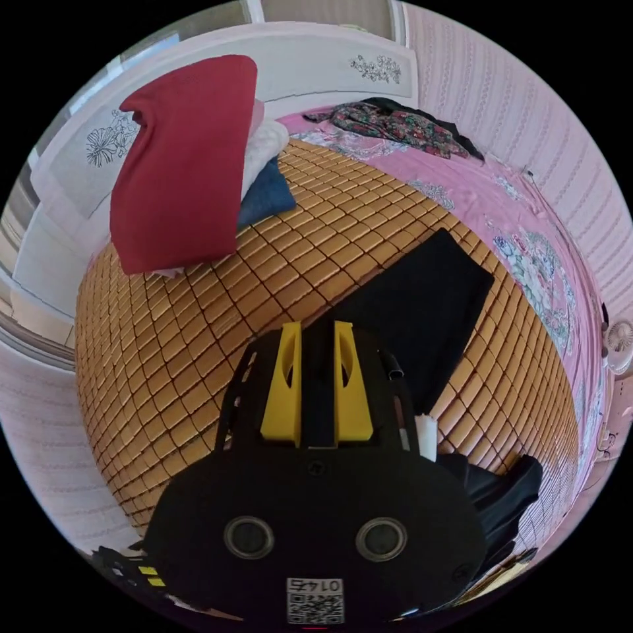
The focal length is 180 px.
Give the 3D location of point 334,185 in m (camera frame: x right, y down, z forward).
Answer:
(0.026, -0.205, 0.232)

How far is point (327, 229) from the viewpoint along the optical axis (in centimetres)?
20.0

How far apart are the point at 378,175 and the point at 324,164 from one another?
9.9 centimetres

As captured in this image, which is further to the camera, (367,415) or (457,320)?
(457,320)

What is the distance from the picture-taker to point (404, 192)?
0.730ft

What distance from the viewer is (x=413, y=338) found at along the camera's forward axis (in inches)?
5.83

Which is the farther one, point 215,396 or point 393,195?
point 393,195

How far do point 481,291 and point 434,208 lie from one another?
0.143 m

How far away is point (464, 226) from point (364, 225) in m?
0.163

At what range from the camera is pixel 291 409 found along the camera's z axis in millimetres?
66

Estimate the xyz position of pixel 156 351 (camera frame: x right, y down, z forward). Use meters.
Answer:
(-0.187, 0.033, 0.165)

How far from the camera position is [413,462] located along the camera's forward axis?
43 millimetres

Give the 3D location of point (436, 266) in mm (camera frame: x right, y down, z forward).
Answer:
(131, -61, 172)

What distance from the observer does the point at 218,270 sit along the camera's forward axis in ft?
0.629

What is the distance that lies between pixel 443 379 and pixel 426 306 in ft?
0.227

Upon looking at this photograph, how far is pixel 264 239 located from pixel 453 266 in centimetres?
22.4

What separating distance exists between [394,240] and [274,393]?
202 mm

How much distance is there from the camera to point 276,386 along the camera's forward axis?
0.075 meters

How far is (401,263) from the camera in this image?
17.4 cm

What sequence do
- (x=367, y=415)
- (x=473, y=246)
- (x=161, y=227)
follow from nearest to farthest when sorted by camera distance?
1. (x=367, y=415)
2. (x=161, y=227)
3. (x=473, y=246)

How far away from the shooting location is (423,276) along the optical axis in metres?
0.168

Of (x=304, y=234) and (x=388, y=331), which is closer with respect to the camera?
(x=388, y=331)

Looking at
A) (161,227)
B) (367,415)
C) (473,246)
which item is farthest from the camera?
(473,246)
